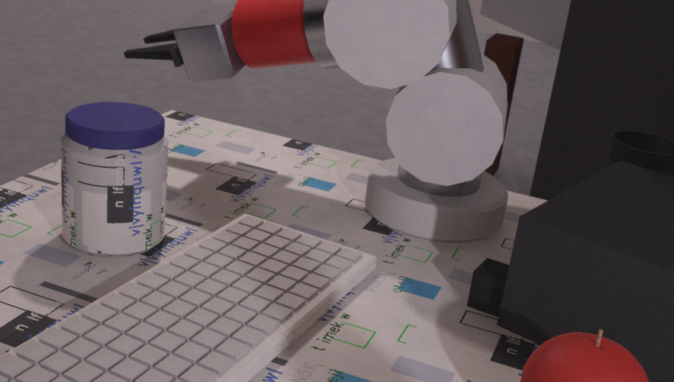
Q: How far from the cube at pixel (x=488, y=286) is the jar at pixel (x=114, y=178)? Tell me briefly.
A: Estimated: 299 millimeters.
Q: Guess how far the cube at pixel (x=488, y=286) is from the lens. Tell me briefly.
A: 666 millimeters.
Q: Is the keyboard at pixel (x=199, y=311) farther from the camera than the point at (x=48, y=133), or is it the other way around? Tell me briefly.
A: The point at (x=48, y=133) sits farther back.
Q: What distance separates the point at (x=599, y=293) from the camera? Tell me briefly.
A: 597 millimeters from the camera.
